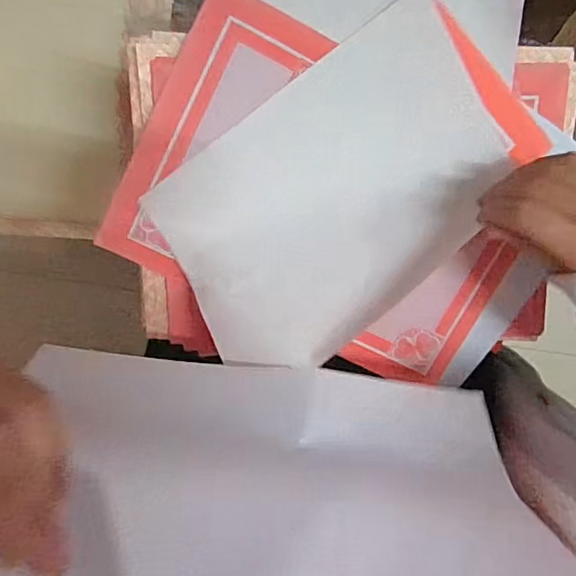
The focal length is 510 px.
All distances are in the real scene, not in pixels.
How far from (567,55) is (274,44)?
20.1 cm

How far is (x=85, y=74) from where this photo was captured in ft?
1.87

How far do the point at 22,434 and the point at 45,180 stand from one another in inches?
18.58

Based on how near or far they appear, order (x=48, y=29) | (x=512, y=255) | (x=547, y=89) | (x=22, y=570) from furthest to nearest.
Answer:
(x=48, y=29) > (x=512, y=255) > (x=547, y=89) > (x=22, y=570)

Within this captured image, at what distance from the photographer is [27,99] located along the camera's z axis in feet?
1.87

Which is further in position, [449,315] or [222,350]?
[449,315]

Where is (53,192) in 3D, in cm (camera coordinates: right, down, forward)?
(-26.0, -11.0, 59.6)

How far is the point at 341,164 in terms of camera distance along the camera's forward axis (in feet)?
1.15

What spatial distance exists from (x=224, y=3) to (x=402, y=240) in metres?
0.20

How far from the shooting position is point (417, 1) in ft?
1.04

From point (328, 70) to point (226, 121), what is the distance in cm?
7.8

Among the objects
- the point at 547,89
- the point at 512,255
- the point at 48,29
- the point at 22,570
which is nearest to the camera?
the point at 22,570

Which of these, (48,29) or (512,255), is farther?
(48,29)

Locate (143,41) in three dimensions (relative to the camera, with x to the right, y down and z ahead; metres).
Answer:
(-0.095, -0.163, 0.335)

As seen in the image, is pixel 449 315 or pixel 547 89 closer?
pixel 547 89

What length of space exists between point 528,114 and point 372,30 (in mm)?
124

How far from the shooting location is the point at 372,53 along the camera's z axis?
328 mm

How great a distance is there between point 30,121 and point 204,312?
1.212 ft

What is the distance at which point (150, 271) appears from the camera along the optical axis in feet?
1.27

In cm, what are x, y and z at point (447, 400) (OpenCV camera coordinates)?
(10.6, 7.3, 33.9)

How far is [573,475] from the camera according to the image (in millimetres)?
309

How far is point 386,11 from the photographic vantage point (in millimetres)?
320

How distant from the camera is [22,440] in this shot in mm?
188
